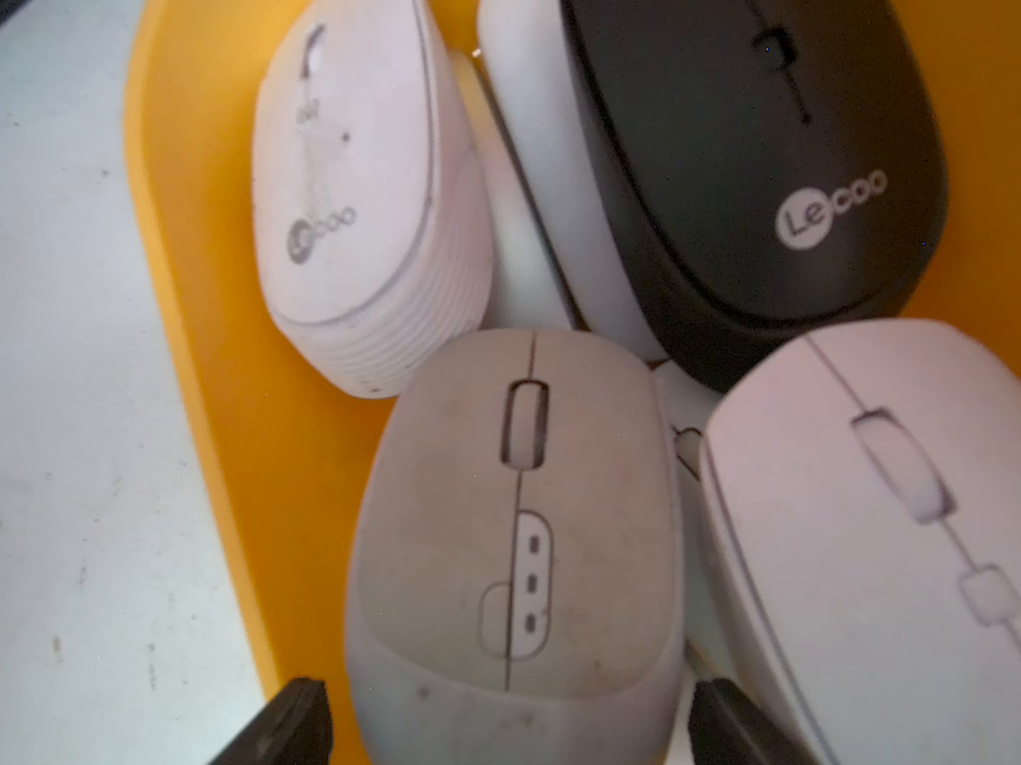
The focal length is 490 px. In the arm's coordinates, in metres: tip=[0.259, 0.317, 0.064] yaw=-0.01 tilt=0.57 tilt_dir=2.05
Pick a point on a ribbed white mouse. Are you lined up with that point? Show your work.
Ribbed white mouse: at (360, 195)
Spot straight below the gripper: (527, 708)
Offset right in the image ≈ -0.043 m
Offset up in the image ≈ 0.103 m
Image right, in the arm's axes = (cos(yaw), sin(yaw)) = (cos(-0.01), sin(-0.01)) = (1.000, -0.010)
Image up, in the arm's axes = (-sin(yaw), cos(yaw)) = (0.010, 1.000)
Move = offset right × image right + offset up × image up = -0.043 × (1.000, -0.010) + 0.103 × (0.010, 1.000) = (-0.042, 0.103) m
Goal = tip + move = (0.259, 0.317) + (-0.042, 0.103) = (0.217, 0.420) m
Distance to move = √((-0.042)² + 0.103²) = 0.111 m
Lined up (within 0.02 m)? 0.111 ≥ 0.02, so no
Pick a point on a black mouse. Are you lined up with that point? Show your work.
Black mouse: at (771, 166)
Spot straight below the gripper: (527, 708)
Offset right in the image ≈ 0.045 m
Offset up in the image ≈ 0.098 m
Image right, in the arm's axes = (cos(yaw), sin(yaw)) = (cos(-0.01), sin(-0.01)) = (1.000, -0.010)
Image up, in the arm's axes = (-sin(yaw), cos(yaw)) = (0.010, 1.000)
Move = offset right × image right + offset up × image up = 0.045 × (1.000, -0.010) + 0.098 × (0.010, 1.000) = (0.046, 0.098) m
Goal = tip + move = (0.259, 0.317) + (0.046, 0.098) = (0.305, 0.415) m
Distance to move = √(0.046² + 0.098²) = 0.108 m
Lined up (within 0.02 m)? 0.108 ≥ 0.02, so no
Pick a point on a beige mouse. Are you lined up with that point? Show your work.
Beige mouse: at (517, 563)
Spot straight below the gripper: (527, 708)
Offset right in the image ≈ 0.001 m
Offset up in the image ≈ 0.028 m
Image right, in the arm's axes = (cos(yaw), sin(yaw)) = (cos(-0.01), sin(-0.01)) = (1.000, -0.010)
Image up, in the arm's axes = (-sin(yaw), cos(yaw)) = (0.010, 1.000)
Move = offset right × image right + offset up × image up = 0.001 × (1.000, -0.010) + 0.028 × (0.010, 1.000) = (0.001, 0.028) m
Goal = tip + move = (0.259, 0.317) + (0.001, 0.028) = (0.260, 0.345) m
Distance to move = √(0.001² + 0.028²) = 0.028 m
Lined up (within 0.02 m)? 0.028 ≥ 0.02, so no
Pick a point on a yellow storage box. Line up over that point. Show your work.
Yellow storage box: at (201, 374)
Spot straight below the gripper: (527, 708)
Offset right in the image ≈ -0.079 m
Offset up in the image ≈ 0.062 m
Image right, in the arm's axes = (cos(yaw), sin(yaw)) = (cos(-0.01), sin(-0.01)) = (1.000, -0.010)
Image up, in the arm's axes = (-sin(yaw), cos(yaw)) = (0.010, 1.000)
Move = offset right × image right + offset up × image up = -0.079 × (1.000, -0.010) + 0.062 × (0.010, 1.000) = (-0.078, 0.063) m
Goal = tip + move = (0.259, 0.317) + (-0.078, 0.063) = (0.181, 0.380) m
Distance to move = √((-0.078)² + 0.063²) = 0.100 m
Lined up before moving (within 0.02 m)? 0.100 ≥ 0.02, so no
